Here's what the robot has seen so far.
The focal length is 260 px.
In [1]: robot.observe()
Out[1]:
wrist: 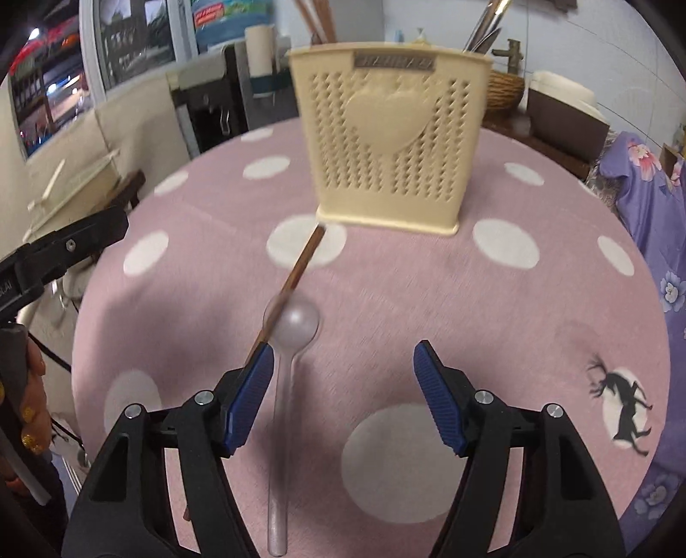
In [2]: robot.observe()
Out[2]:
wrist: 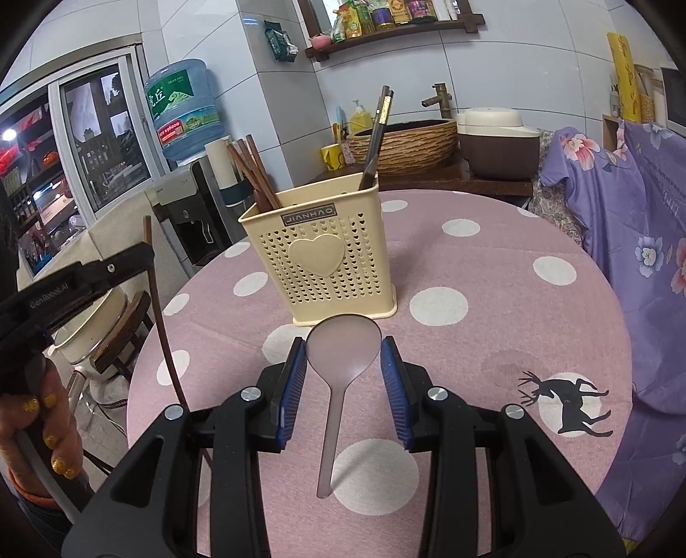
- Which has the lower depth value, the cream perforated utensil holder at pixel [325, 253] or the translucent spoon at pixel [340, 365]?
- the translucent spoon
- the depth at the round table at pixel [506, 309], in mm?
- about 263 millimeters
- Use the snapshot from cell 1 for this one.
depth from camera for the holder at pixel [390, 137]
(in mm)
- about 169 millimeters
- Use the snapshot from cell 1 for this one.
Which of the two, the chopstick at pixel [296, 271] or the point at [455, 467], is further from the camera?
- the chopstick at pixel [296, 271]
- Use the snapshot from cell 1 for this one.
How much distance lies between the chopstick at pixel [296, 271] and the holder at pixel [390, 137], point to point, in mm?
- about 122 millimeters
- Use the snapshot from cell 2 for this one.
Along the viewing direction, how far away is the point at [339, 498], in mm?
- about 155 millimeters
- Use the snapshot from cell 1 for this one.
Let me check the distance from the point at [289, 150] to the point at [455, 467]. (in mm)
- about 437 millimeters
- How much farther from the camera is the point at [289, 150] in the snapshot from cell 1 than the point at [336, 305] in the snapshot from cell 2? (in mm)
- 71 millimeters
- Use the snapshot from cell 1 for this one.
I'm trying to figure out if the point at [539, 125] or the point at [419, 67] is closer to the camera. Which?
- the point at [419, 67]
